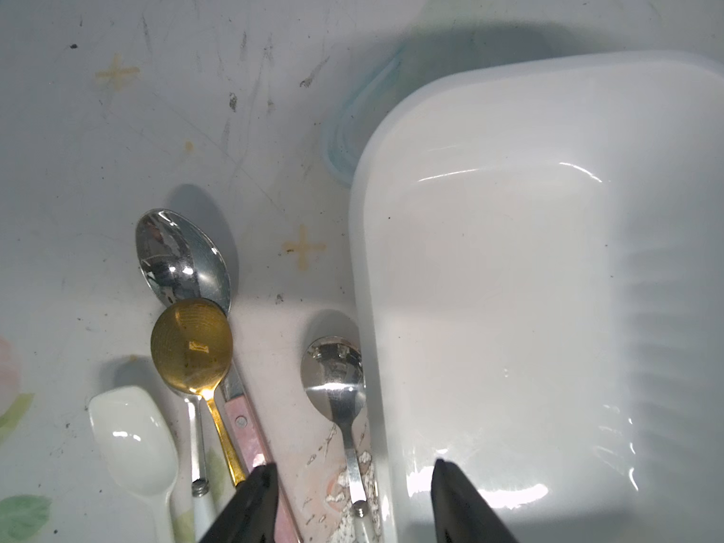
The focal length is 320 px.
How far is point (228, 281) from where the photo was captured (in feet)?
0.55

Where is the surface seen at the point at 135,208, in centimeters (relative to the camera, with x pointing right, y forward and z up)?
(-12.6, 17.6, 3.2)

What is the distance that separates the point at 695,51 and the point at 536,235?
5.12 inches

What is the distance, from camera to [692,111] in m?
0.14

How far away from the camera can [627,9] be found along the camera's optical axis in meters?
0.18

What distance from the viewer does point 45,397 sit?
0.572ft

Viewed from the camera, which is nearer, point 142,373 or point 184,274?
point 184,274

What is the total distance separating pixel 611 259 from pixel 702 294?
44mm

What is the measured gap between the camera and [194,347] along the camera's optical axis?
161 millimetres

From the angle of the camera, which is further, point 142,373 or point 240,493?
point 142,373

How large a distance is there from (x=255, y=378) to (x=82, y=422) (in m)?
0.10

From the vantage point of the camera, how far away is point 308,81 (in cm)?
17.9

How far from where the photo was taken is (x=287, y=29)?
0.18 metres

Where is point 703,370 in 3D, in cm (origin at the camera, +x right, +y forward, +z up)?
(17.8, 16.8, -4.9)

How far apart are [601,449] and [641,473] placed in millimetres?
27

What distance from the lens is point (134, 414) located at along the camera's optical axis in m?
0.16

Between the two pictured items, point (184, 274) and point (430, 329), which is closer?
point (184, 274)

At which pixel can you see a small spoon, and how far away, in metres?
[337,372], 0.156 metres
